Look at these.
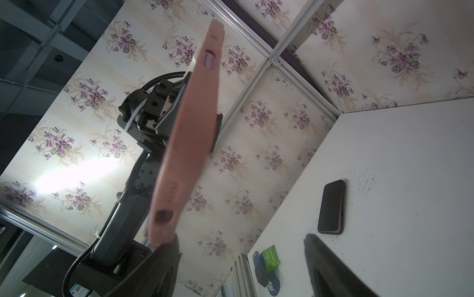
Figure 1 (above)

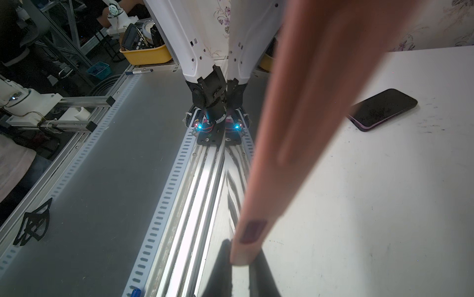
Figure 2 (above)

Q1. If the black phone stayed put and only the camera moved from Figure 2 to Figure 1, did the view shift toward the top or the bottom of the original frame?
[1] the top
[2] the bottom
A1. 1

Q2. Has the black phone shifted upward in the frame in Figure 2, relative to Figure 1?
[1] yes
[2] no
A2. 1

